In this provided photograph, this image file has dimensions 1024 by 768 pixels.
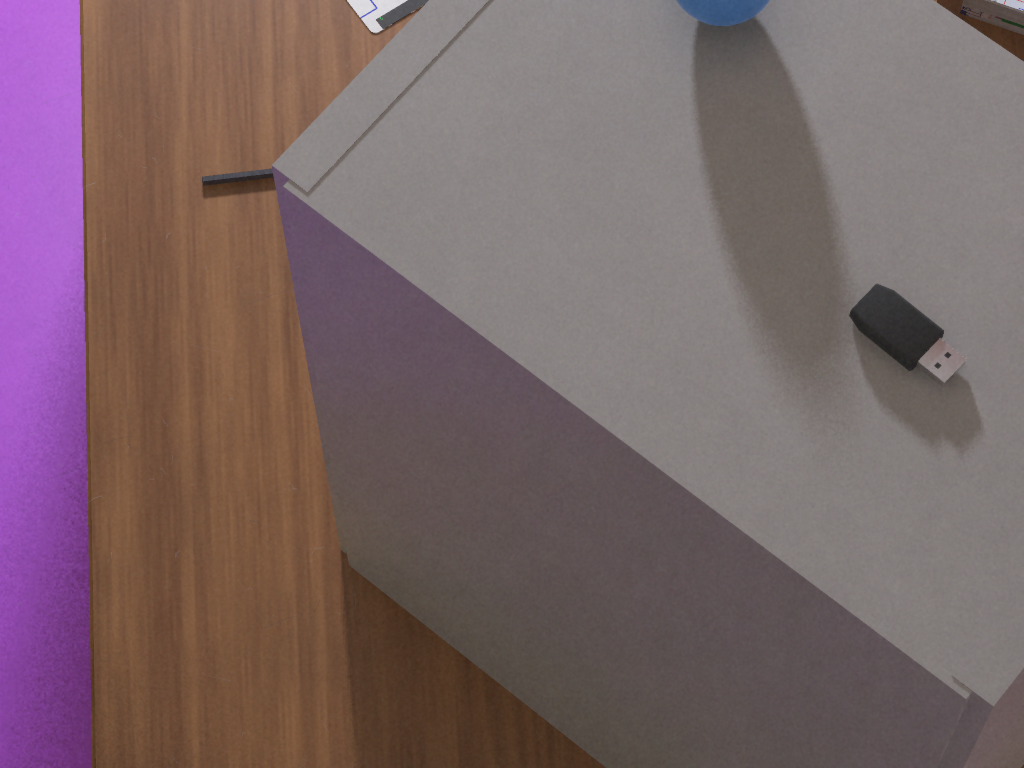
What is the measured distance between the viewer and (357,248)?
104.3 centimetres

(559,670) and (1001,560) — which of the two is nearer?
(1001,560)

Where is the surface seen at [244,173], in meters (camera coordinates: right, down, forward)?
(-0.134, -0.105, 1.489)

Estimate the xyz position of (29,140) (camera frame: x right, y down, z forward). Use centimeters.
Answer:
(-39.5, -19.9, 243.2)

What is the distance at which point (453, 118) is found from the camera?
105.6 centimetres

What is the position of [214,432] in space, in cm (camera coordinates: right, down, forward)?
(-14.4, 2.3, 144.0)

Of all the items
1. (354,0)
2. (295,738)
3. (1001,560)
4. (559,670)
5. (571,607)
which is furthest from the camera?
(354,0)

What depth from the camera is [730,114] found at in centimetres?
105.6

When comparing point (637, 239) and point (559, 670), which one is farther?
point (559, 670)

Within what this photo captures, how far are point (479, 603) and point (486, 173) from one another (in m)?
0.31

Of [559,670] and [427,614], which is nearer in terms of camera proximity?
[559,670]

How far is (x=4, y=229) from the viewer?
7.875ft

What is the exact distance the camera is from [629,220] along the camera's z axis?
1040mm

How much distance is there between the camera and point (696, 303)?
1.03m

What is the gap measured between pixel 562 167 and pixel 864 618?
0.637ft

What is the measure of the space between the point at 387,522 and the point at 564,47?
0.31 m

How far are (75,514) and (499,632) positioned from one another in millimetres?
1042

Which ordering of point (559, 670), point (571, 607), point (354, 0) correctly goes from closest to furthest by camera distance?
point (571, 607)
point (559, 670)
point (354, 0)

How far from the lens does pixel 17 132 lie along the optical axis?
2.44 m

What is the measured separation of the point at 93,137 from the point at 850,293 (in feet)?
1.92

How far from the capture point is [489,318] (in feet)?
3.36

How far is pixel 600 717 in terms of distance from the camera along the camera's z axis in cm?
131.0

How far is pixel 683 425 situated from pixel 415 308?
0.11m
